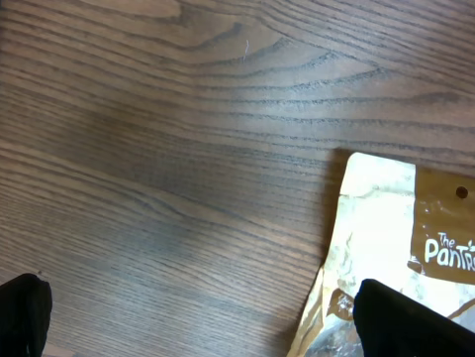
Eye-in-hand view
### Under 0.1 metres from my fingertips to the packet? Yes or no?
no

